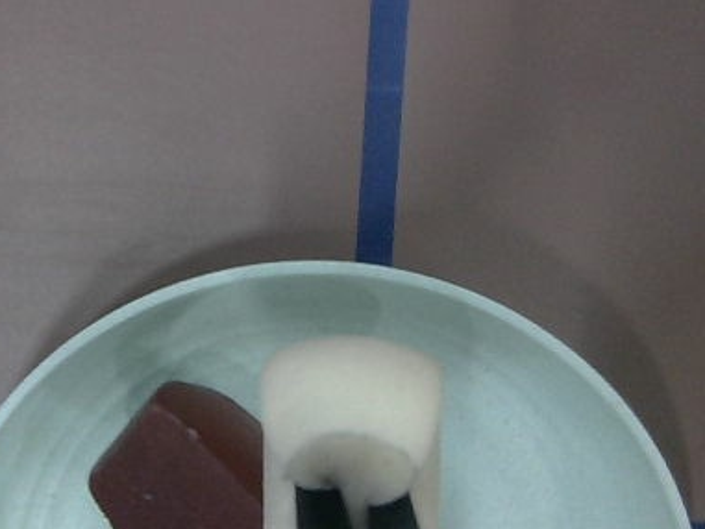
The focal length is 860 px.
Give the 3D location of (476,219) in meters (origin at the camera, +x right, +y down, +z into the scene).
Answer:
(0.033, -0.012, 0.233)

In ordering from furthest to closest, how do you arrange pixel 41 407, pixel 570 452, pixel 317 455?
1. pixel 570 452
2. pixel 41 407
3. pixel 317 455

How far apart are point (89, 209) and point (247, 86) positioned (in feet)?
0.176

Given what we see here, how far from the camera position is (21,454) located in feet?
0.724

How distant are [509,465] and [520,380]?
28 mm

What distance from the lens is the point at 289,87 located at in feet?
0.726

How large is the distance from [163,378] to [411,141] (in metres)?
0.091

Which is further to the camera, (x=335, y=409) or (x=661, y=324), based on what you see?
(x=661, y=324)

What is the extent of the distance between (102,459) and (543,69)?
0.149 meters

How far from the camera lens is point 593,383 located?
0.709 ft

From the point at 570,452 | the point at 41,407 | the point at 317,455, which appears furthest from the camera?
the point at 570,452

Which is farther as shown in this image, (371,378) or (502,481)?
(502,481)

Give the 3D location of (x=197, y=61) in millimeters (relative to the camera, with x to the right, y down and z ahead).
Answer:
(-41, -53, 218)

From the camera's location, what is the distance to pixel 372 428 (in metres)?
0.157

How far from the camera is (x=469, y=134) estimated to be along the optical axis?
0.227 meters

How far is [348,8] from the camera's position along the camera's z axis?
0.218 metres

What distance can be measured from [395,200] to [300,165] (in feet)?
0.088

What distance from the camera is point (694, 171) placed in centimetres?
23.4

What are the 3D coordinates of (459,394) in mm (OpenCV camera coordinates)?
(29, 35, 237)

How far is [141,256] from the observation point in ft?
0.749

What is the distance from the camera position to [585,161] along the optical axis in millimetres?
231

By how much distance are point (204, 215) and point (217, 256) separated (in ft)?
0.038

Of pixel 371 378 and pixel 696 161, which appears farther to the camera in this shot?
pixel 696 161
